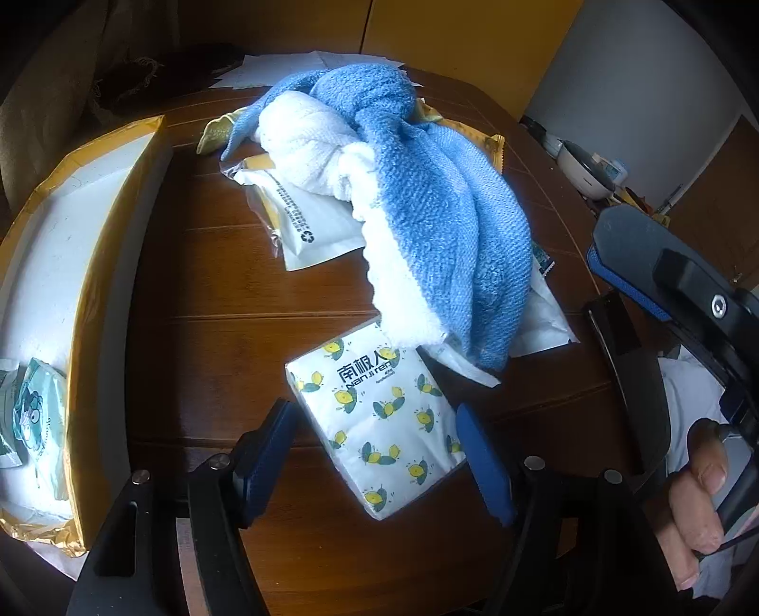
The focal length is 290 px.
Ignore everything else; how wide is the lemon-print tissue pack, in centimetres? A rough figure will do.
5 cm
